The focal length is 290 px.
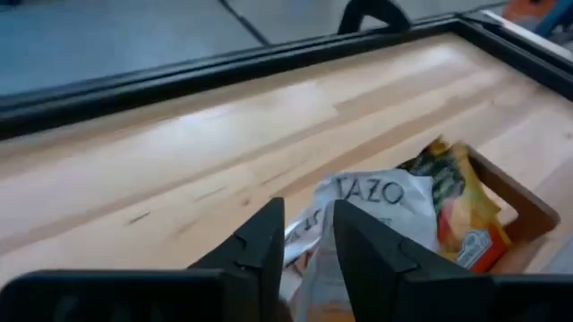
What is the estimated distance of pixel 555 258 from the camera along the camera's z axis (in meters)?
0.225

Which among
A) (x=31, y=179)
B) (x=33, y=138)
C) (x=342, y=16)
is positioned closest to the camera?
(x=31, y=179)

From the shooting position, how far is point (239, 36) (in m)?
2.223

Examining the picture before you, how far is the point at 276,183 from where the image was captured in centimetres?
22.9

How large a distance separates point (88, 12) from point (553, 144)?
2.706 metres

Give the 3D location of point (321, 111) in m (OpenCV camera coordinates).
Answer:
(0.034, -0.054, 0.299)

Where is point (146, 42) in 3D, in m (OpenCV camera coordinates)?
(-0.973, -0.832, 1.973)

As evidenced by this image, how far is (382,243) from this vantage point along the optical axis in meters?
0.071

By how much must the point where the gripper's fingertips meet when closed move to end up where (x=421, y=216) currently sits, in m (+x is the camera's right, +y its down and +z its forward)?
(0.047, 0.004, 0.016)

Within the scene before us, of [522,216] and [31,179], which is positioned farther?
[31,179]

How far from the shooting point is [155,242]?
183mm

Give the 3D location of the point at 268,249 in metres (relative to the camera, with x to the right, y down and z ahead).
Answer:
(-0.005, 0.020, 0.066)

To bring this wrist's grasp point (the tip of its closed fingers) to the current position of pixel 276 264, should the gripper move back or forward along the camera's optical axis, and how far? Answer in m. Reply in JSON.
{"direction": "back", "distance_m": 0.031}

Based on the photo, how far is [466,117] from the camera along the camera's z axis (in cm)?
33.5

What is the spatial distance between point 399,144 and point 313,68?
140mm

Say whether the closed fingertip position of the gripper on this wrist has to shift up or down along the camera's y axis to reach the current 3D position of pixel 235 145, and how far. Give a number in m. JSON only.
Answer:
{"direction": "up", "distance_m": 0.035}

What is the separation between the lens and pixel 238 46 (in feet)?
6.943

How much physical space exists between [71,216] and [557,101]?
568mm

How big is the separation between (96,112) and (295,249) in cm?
21.4

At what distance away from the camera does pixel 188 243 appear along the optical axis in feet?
0.610

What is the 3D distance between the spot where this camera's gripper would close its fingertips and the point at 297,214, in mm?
107

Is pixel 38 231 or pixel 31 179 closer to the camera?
pixel 38 231

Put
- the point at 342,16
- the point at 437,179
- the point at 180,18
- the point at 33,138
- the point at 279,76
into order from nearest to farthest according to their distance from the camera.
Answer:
the point at 437,179, the point at 33,138, the point at 279,76, the point at 342,16, the point at 180,18

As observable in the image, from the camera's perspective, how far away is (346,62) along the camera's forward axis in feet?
1.220

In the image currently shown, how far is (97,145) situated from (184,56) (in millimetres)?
1936

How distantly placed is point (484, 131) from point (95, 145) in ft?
1.263
